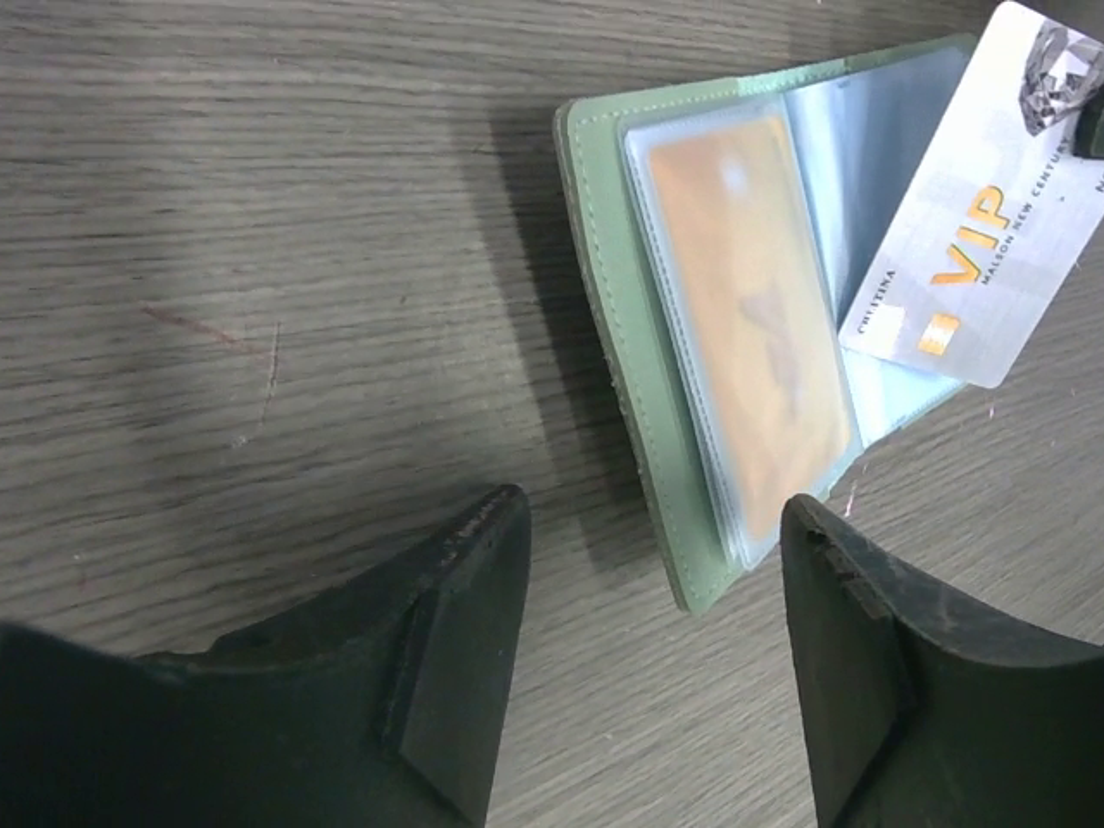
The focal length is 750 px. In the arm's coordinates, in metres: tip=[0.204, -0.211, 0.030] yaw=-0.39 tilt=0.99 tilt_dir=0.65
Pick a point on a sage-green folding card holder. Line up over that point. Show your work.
Sage-green folding card holder: at (630, 319)
Where the gripper would land: (645, 506)
Gap right in the image ≈ -0.005 m
Gap up in the image ≈ 0.037 m
Image right, in the arm's axes = (cos(yaw), sin(yaw)) = (cos(-0.39), sin(-0.39)) = (0.925, -0.380)
Image up, in the arm's axes = (-sin(yaw), cos(yaw)) = (0.380, 0.925)
Move = gap right × image right + gap up × image up = -0.005 × (0.925, -0.380) + 0.037 × (0.380, 0.925) = (0.009, 0.036) m
Goal = tip + move = (0.204, -0.211) + (0.009, 0.036) = (0.213, -0.175) m
Length of the move = √(0.009² + 0.036²) = 0.037 m
Lined up already (within 0.02 m)? 0.037 ≥ 0.02, so no
